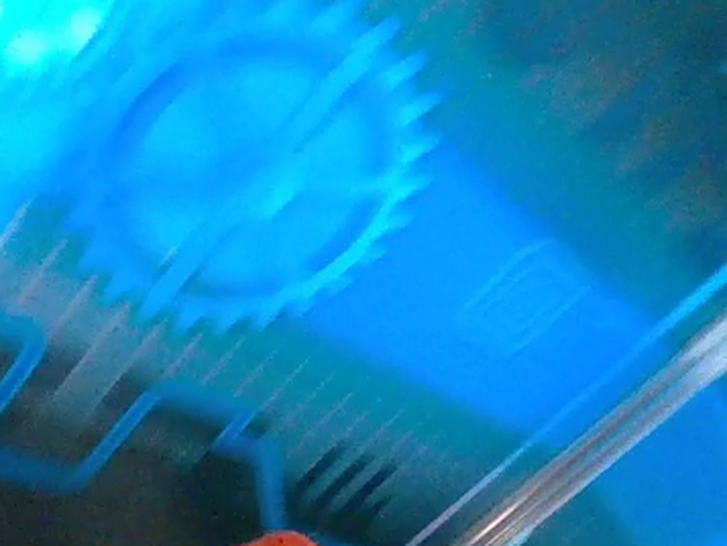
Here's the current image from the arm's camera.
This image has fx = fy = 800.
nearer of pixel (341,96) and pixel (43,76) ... pixel (43,76)
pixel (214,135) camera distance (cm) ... 56.3
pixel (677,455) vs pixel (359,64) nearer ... pixel (359,64)
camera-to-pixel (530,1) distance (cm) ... 59.6
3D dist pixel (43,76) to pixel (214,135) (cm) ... 12.1
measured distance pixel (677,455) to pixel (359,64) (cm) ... 62.5
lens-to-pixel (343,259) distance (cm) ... 68.0
